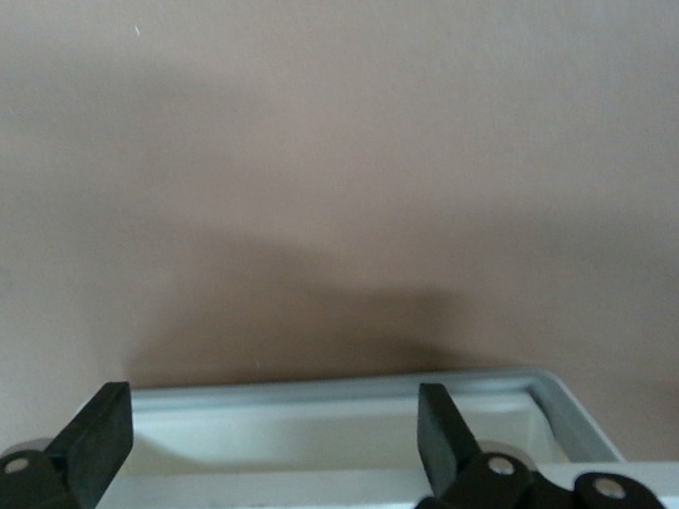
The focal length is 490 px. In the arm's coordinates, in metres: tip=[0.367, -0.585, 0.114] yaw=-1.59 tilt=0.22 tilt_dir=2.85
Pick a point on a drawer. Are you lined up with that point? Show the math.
Drawer: at (352, 435)
Spot straight below the gripper: (299, 273)
Error right in the image ~ 0.031 m
Error up in the image ~ -0.094 m
Image right, in the arm's axes = (cos(yaw), sin(yaw)) = (cos(-1.59), sin(-1.59)) = (-0.019, -1.000)
Image up, in the arm's axes = (-sin(yaw), cos(yaw)) = (1.000, -0.019)
Move = error right * image right + error up * image up = 0.031 * (-0.019, -1.000) + (-0.094) * (1.000, -0.019) = (-0.095, -0.029) m
Goal = tip + move = (0.367, -0.585) + (-0.095, -0.029) = (0.272, -0.614) m
Length of the move = sqrt((-0.095)**2 + (-0.029)**2) = 0.099 m
Lined up (within 0.02 m)? 0.099 >= 0.02, so no
